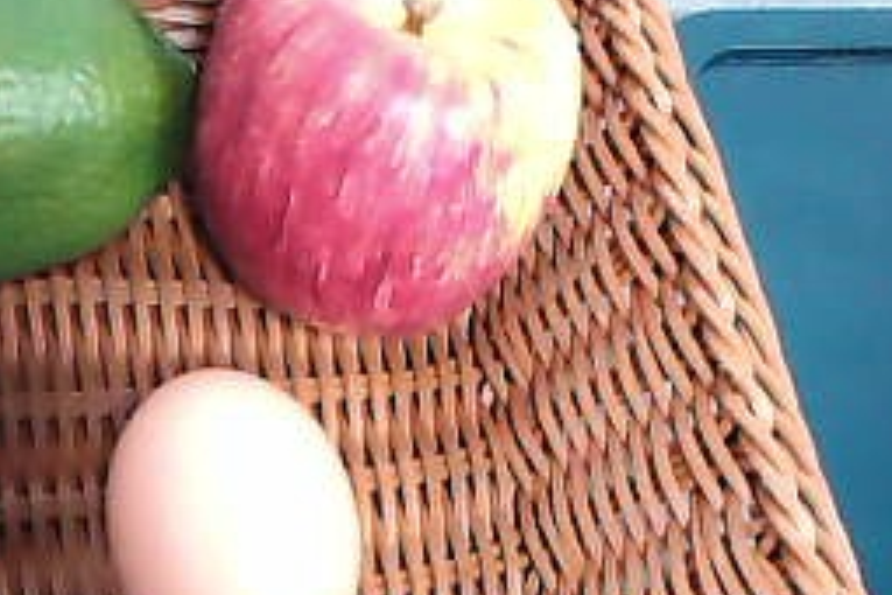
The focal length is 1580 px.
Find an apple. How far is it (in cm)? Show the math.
Location: (390, 75)
Endpoints: (206, 71), (566, 174)
Span in the image = sqrt((566 - 206)^2 + (174 - 71)^2) = 374 px
Actual span ≈ 6.8 cm
Depth = focal length * actual span / span in the image = 1580 * 6.8 / 374 = 28.7 cm
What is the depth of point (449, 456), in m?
0.324
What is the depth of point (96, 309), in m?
0.320
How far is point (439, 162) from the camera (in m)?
0.273
